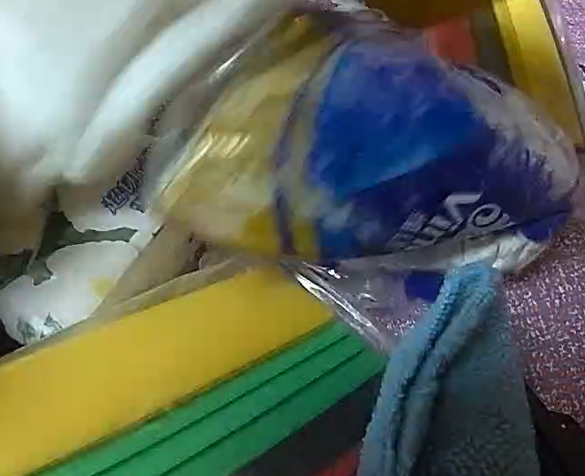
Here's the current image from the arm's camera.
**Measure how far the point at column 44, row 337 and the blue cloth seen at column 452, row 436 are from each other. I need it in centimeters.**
~6.9 centimetres

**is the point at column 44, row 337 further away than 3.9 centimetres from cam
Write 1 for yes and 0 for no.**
1

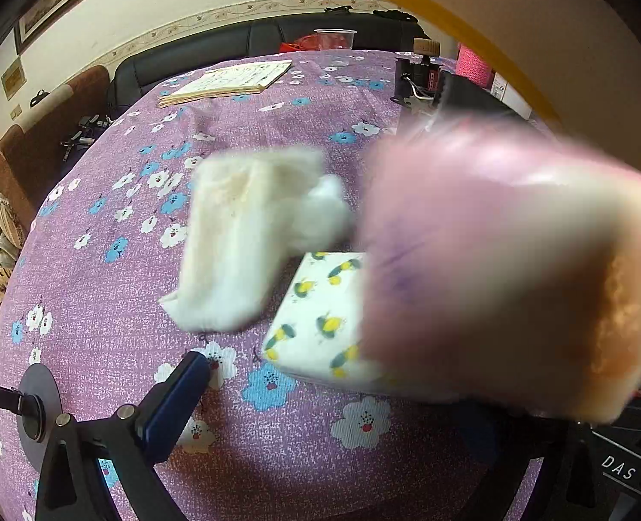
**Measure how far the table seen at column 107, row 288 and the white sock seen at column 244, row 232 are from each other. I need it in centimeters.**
~11.0 centimetres

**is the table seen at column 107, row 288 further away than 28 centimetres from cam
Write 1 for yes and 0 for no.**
0

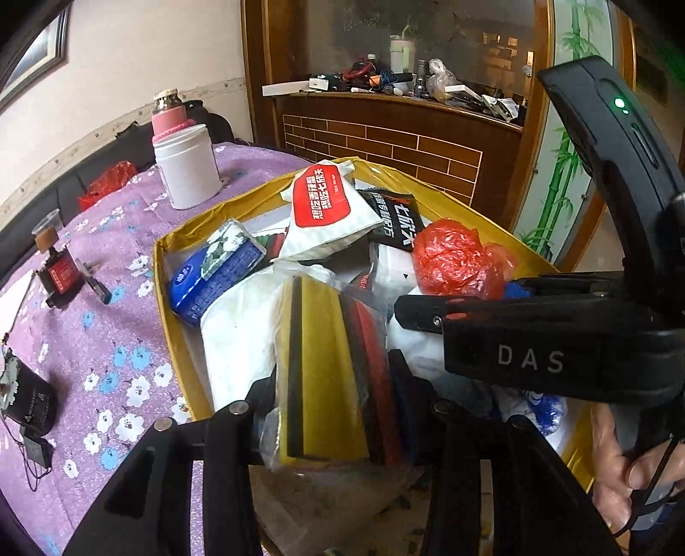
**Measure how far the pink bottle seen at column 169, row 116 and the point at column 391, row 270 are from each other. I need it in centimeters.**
~47.4 centimetres

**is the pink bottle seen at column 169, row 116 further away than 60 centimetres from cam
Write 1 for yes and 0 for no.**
0

